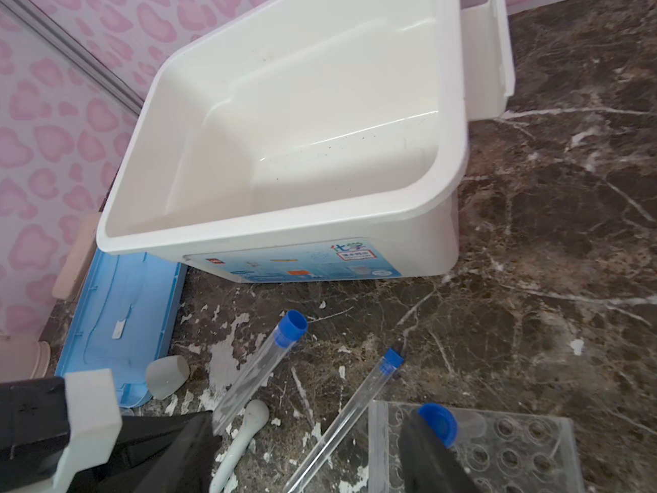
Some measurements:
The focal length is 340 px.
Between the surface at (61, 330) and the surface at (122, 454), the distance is 53.0 cm.
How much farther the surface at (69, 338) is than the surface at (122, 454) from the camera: 34.0 cm.
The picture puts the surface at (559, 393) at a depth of 26.2 cm.
